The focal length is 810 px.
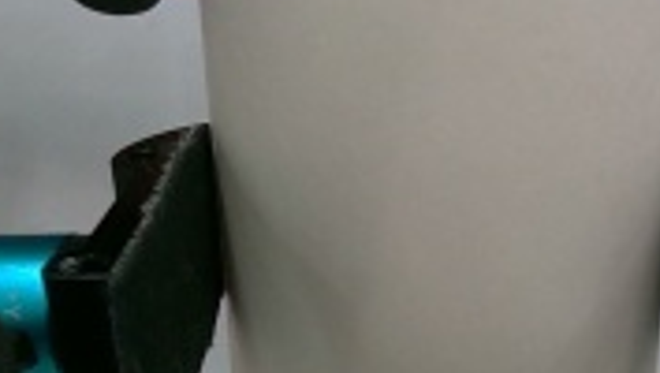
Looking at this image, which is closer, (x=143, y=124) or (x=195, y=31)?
(x=143, y=124)

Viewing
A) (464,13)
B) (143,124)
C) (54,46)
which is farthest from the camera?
(54,46)

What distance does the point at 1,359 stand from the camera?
2.79 inches

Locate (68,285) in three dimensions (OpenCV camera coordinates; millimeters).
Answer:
(-23, 9, 74)

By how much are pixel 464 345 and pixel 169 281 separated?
33 millimetres

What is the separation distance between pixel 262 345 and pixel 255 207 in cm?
1.7

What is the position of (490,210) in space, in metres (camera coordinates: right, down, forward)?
(0.016, 0.003, 0.082)

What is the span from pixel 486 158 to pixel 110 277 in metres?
0.038

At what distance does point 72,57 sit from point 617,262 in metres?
0.301

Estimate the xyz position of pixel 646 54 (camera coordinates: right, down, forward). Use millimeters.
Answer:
(33, -14, 84)

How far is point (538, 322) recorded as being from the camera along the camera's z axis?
8.6cm

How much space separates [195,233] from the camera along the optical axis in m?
0.097

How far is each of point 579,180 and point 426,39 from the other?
0.073 feet

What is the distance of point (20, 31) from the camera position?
0.370m

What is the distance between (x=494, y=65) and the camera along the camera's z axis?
0.256 ft

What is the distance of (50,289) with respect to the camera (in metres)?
0.075

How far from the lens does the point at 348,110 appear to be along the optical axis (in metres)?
0.082

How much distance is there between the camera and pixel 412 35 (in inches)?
3.06

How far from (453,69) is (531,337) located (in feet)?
0.100

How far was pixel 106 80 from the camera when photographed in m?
0.333

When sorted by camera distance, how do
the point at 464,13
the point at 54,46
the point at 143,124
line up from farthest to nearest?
1. the point at 54,46
2. the point at 143,124
3. the point at 464,13

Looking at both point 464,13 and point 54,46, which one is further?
point 54,46
